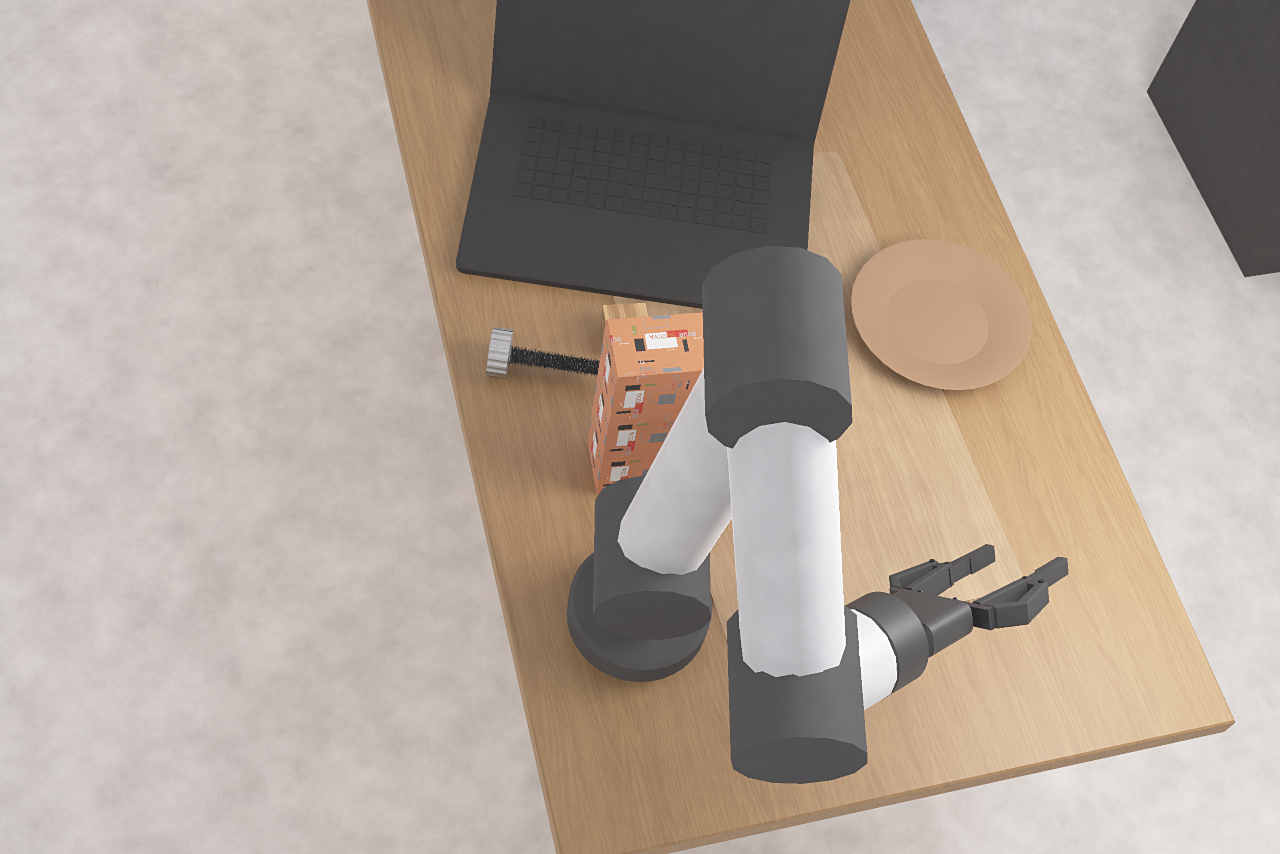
Query: For my lab report, what is the width of the plate (meters)? Leave out the unit.
Result: 0.18
Query: how far the bolt @ (510, 354) from the laptop @ (646, 140)
In meters, please. Leave out the unit.
Result: 0.32
